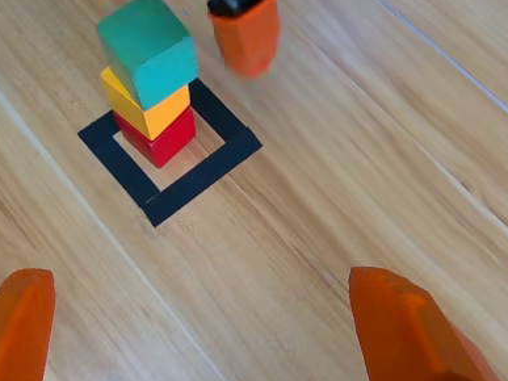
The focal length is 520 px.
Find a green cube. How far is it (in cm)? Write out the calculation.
Location: (148, 46)
Opposite edges: (122, 8), (176, 90)
Span in the image = √((176 − 122)² + (90 − 8)²) = 98 px
Physical span ≈ 5.4 cm
Depth = focal length × physical span / span in the image = 520 × 5.4 / 98 = 28.7 cm
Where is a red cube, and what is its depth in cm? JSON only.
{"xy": [180, 132], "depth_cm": 36.5}
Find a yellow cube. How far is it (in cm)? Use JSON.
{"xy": [151, 121], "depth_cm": 32.8}
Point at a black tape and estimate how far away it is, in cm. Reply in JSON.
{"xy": [160, 204], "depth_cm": 38.2}
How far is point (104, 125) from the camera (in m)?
0.404
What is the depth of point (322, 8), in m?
0.411
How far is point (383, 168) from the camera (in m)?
0.372
